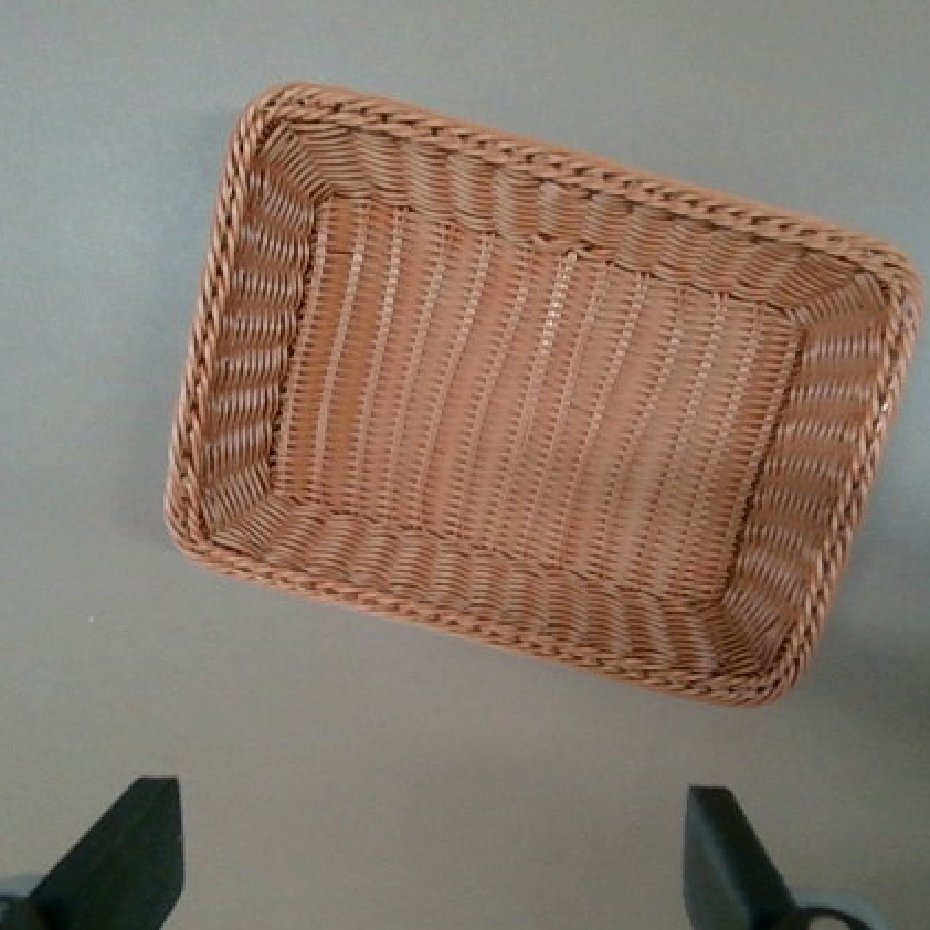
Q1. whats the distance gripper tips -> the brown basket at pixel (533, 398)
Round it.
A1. about 0.34 m

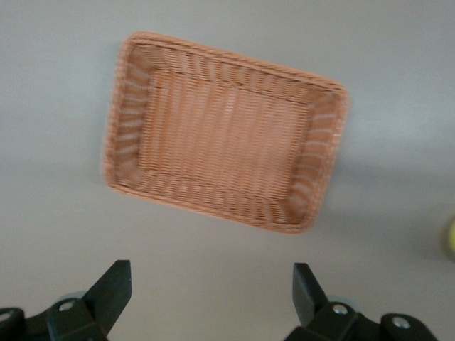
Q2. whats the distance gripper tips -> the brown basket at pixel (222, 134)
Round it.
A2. about 0.33 m

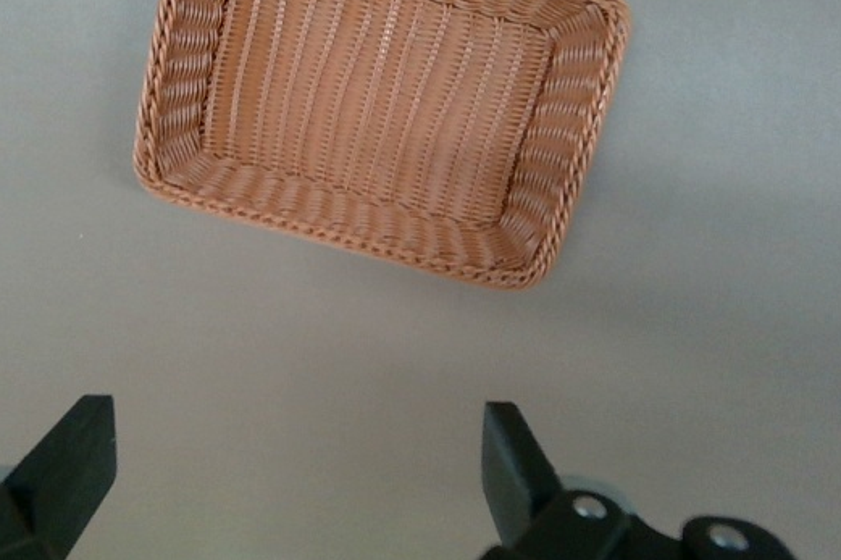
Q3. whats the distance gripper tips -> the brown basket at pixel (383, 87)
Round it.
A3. about 0.40 m

